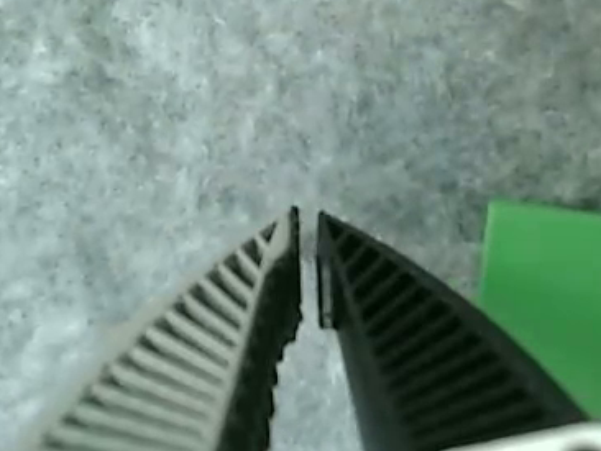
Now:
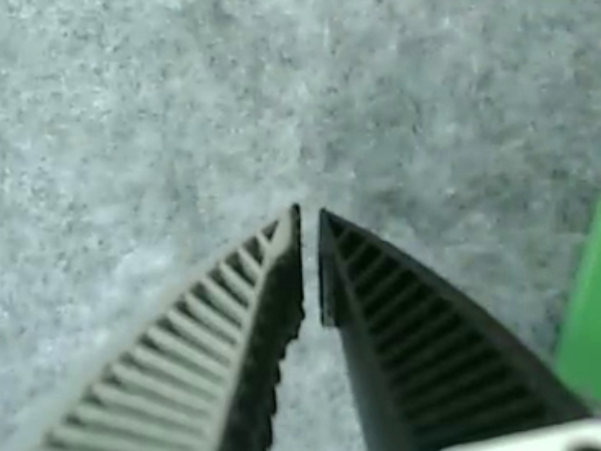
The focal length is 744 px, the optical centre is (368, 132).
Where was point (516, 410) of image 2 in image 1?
on the gripper
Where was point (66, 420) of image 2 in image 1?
on the gripper
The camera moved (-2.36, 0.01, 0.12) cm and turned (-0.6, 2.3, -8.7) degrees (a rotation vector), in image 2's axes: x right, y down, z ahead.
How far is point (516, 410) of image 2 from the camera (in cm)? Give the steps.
Same point in image 1: it moves with the camera, so can't triangulate
Estimated depth ≈ 8.5 cm
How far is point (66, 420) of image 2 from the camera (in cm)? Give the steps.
Same point in image 1: it moves with the camera, so can't triangulate
Estimated depth ≈ 8.3 cm
